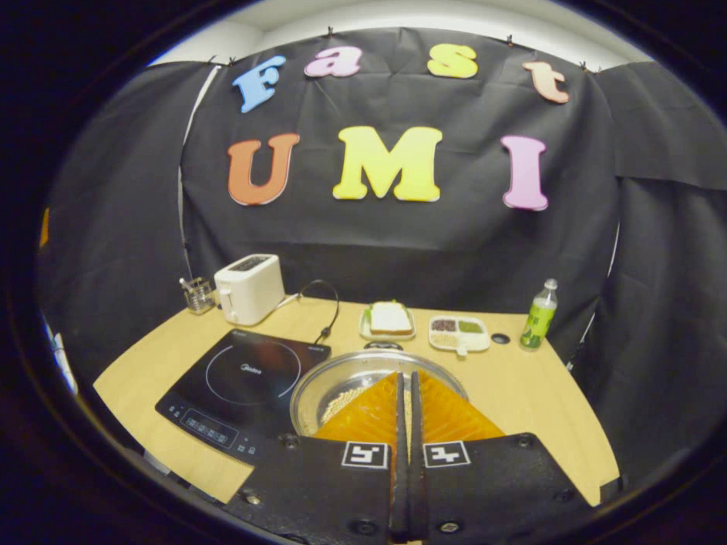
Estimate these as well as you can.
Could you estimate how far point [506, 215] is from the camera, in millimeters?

approximately 716 mm

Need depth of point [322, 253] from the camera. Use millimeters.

approximately 893 mm

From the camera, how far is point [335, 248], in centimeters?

approximately 88.0 cm

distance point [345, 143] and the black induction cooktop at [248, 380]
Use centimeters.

approximately 85.8 cm

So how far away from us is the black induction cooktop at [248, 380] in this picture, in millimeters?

approximately 384 mm

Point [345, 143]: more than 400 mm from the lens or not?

yes

